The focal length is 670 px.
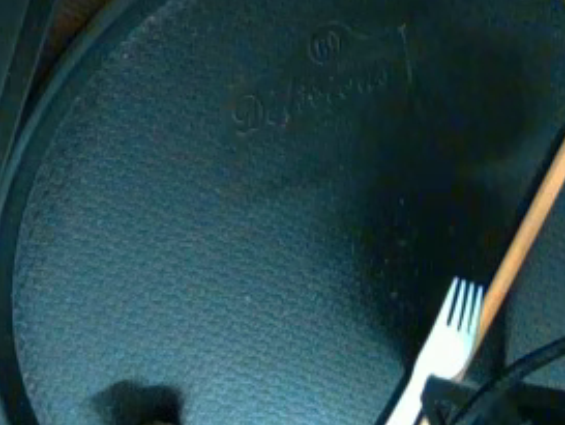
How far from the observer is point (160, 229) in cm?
29.5

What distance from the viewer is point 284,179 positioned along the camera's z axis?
0.309 meters

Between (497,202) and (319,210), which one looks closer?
(319,210)

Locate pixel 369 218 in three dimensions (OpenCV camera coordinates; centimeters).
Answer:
(3.9, 0.3, 32.9)

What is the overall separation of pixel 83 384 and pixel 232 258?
0.092m

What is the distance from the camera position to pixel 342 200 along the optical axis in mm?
322

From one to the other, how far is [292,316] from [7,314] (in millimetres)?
134

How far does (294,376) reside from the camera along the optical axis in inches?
13.27

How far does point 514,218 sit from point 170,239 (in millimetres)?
171

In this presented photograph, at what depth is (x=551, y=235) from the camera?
365 millimetres

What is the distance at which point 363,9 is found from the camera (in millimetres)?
302

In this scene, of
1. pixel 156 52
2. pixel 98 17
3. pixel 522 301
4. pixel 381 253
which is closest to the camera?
pixel 98 17

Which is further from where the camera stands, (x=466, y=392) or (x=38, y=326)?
(x=466, y=392)

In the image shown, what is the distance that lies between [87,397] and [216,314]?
0.073 meters

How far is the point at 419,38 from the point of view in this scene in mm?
314

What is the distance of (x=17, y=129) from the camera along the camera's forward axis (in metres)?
0.255

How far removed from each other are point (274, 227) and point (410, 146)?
0.072m

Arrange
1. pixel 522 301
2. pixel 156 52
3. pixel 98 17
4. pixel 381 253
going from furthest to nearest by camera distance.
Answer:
1. pixel 522 301
2. pixel 381 253
3. pixel 156 52
4. pixel 98 17

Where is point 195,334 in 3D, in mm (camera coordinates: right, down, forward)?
(-41, 58, 314)

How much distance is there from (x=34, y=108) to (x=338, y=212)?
5.70 inches

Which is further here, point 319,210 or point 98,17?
point 319,210

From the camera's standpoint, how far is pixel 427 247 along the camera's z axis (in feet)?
1.126

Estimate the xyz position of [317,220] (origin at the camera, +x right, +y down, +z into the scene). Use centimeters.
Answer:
(1.5, 0.4, 32.0)
